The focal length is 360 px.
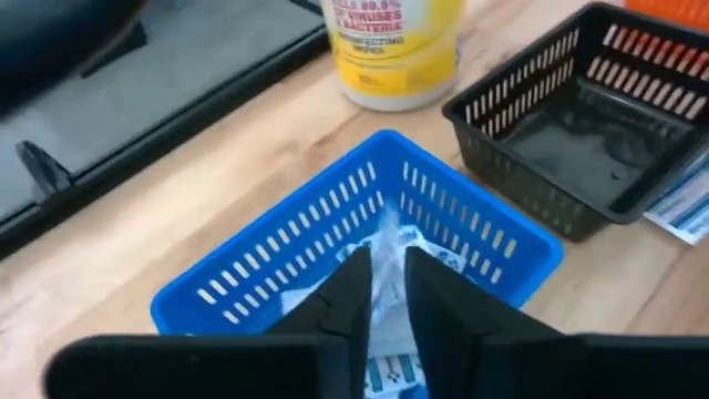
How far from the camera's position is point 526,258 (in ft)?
0.55

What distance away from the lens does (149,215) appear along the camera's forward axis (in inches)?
11.16

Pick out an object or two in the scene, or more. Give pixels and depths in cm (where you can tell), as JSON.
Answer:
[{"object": "thin packet", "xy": [387, 239]}, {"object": "blue tray", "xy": [266, 266], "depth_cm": 20.0}]

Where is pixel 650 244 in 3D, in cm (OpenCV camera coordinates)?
(17.0, 2.4, 20.6)

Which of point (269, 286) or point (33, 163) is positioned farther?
point (33, 163)

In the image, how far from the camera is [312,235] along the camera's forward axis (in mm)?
213

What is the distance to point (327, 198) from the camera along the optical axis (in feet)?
0.68

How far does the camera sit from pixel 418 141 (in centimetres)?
28.2

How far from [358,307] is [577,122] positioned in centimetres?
26.9

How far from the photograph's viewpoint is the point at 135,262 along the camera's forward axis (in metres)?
0.26

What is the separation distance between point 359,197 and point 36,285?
0.25 m

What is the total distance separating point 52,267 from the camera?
268mm

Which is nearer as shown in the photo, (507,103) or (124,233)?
(507,103)

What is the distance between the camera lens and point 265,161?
0.976 ft

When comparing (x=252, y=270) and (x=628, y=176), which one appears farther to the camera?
(x=628, y=176)

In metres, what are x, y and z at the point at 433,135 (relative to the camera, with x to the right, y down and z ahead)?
(0.061, -0.053, 0.283)

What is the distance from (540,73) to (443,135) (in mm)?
80

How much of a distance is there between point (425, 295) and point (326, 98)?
0.28m
